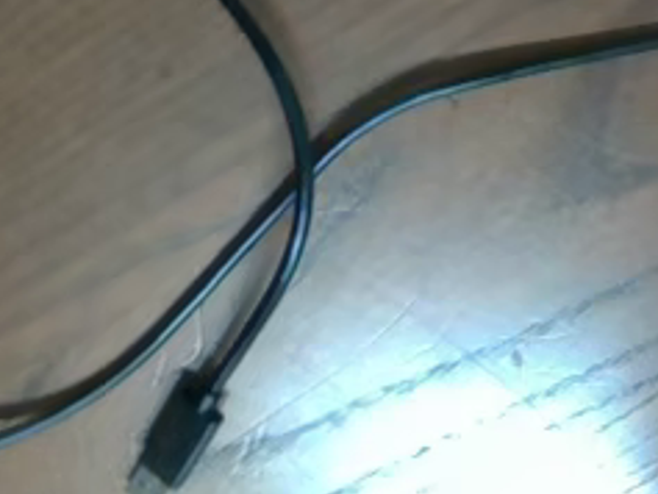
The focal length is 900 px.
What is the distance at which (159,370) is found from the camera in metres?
0.260

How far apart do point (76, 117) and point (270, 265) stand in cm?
6.7

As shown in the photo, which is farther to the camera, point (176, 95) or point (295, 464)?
point (295, 464)

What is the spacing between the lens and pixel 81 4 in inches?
9.34

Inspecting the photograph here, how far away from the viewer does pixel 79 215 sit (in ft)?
0.821

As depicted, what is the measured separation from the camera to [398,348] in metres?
0.257

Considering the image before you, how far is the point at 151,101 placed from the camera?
0.796ft

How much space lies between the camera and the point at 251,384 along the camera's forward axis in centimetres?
26.0

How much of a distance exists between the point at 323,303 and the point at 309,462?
48 mm

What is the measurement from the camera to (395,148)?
24.4 cm

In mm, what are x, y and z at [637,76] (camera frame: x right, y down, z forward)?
(80, -45, 238)

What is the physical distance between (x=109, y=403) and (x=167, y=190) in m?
0.066

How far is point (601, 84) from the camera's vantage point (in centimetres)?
23.9

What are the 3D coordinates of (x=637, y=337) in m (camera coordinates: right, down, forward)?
(0.084, 0.025, 0.254)

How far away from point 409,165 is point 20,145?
4.24 inches

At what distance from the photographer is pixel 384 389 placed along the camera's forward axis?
0.852 feet

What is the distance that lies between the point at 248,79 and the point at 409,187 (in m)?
0.052

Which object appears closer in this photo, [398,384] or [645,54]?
[645,54]

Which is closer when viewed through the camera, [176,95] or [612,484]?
[176,95]

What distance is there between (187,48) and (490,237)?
9.7 centimetres

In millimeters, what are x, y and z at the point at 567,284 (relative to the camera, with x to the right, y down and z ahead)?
(65, 10, 251)
